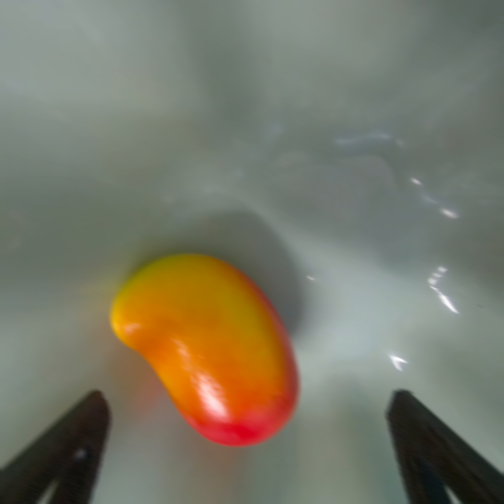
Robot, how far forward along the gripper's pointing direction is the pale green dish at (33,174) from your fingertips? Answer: 0.8 centimeters
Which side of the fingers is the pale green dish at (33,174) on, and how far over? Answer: left: 5.2 centimeters
